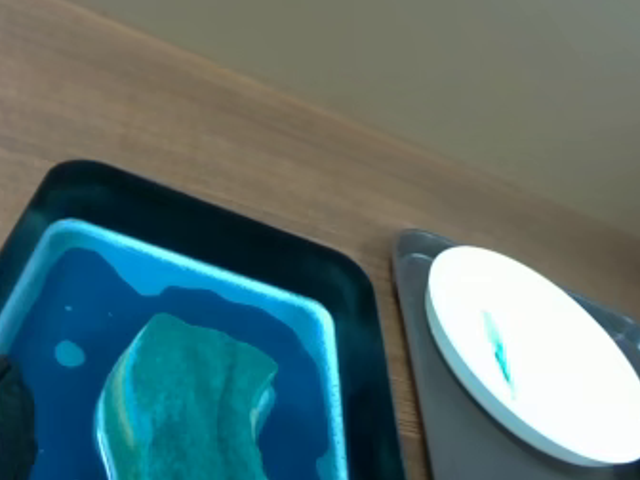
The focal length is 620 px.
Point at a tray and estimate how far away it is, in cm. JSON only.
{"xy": [494, 475], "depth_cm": 34.3}
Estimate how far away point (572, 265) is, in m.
0.631
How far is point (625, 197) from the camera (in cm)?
77.5
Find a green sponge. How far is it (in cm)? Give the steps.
Location: (183, 402)
Edges: (96, 412), (265, 412)
Span in the image = 265 - 96 = 169 px
Physical span ≈ 7.0 cm
Distance = focal length × physical span / span in the image = 620 × 7.0 / 169 = 25.7 cm
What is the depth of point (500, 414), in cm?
37.2
